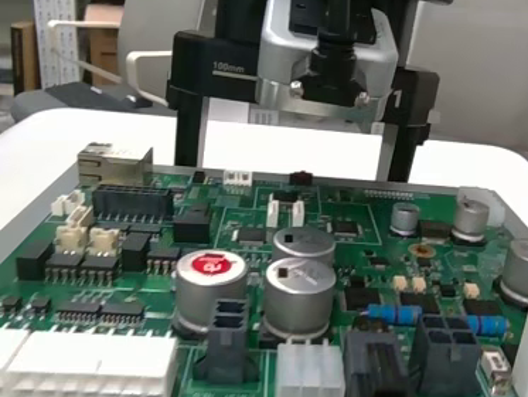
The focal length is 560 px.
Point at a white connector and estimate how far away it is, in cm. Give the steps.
Location: (307, 384)
Endpoints: (276, 379), (343, 379)
Apparent size = 343 - 276 = 67 px
Physical size ≈ 1.4 cm
Depth = focal length * physical size / apparent size = 560 * 1.4 / 67 = 11.7 cm
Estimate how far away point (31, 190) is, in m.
0.549
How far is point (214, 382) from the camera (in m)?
0.125
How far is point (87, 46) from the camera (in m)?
2.296
